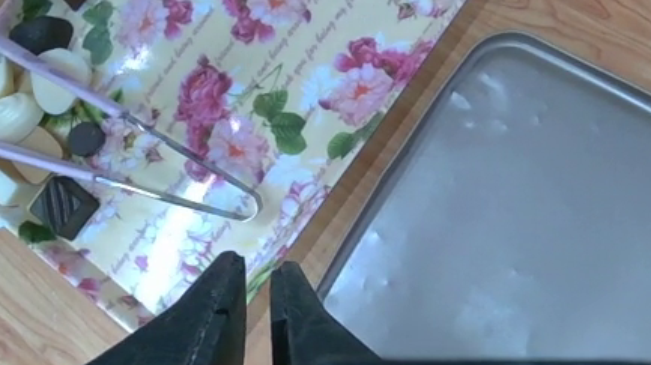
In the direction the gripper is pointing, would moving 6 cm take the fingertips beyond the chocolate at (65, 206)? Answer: no
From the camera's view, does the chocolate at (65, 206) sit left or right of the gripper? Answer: left
